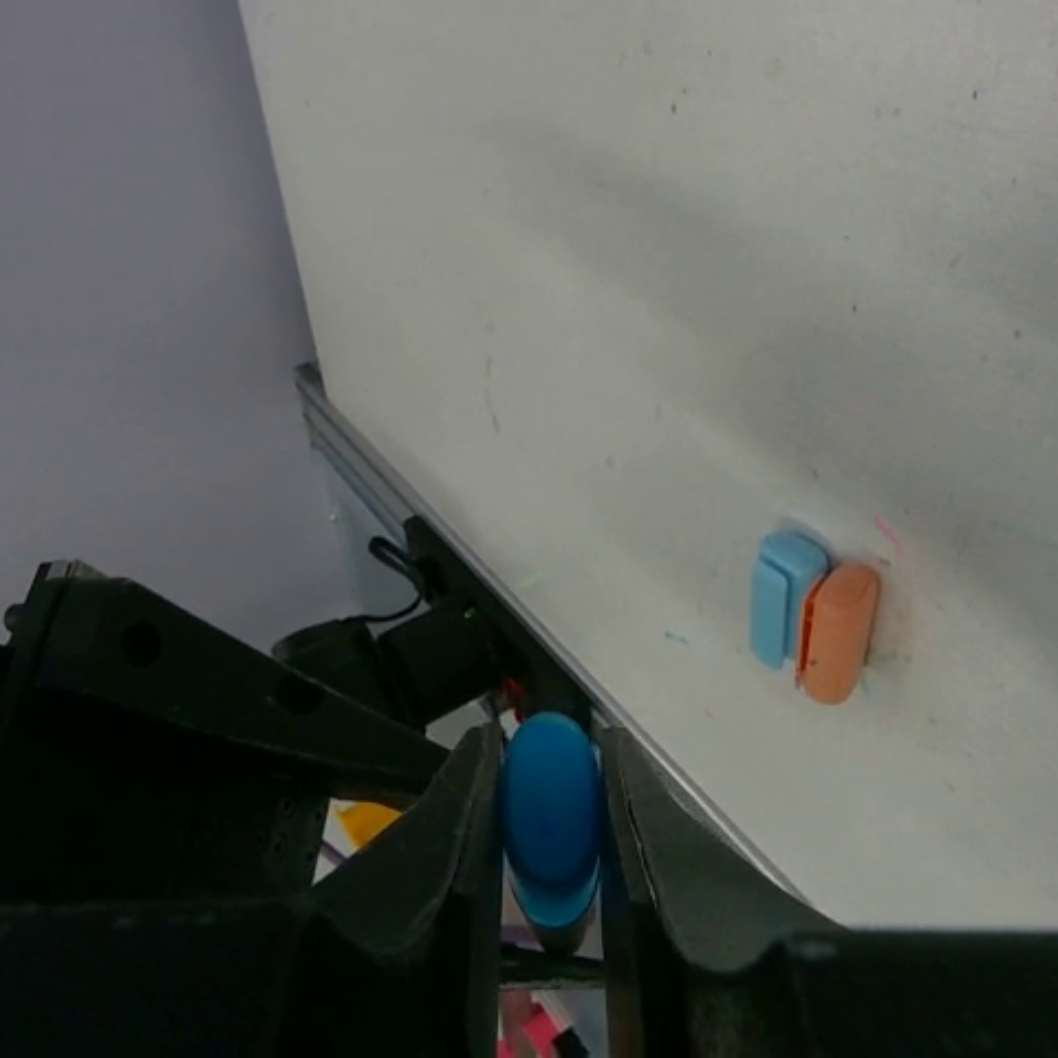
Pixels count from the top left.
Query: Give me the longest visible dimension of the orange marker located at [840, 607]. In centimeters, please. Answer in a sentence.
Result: Tip to tip, the orange marker located at [840, 607] measures about 4.4 centimeters.
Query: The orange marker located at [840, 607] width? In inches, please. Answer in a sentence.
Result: The real width of the orange marker located at [840, 607] is roughly 0.8 inches.
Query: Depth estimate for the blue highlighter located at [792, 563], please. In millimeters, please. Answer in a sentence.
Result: The blue highlighter located at [792, 563] has a depth from the camera of 268 millimeters.
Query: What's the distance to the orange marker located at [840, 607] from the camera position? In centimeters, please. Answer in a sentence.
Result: The orange marker located at [840, 607] lies at roughly 24.9 centimeters from the camera.
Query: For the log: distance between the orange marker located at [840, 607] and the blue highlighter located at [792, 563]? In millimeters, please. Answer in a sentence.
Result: The Euclidean distance from the orange marker located at [840, 607] to the blue highlighter located at [792, 563] measures 24 millimeters.
